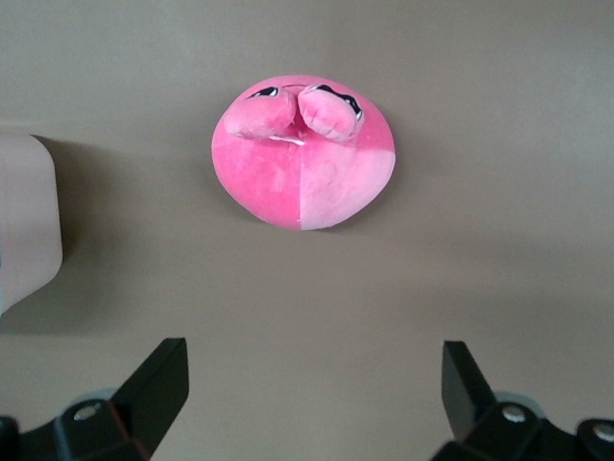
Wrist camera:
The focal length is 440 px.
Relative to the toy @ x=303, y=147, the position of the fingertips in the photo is lower.
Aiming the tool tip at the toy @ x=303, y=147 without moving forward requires 1.1 inches to the left and 2.9 inches up.
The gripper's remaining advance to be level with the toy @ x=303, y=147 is 8.9 inches.
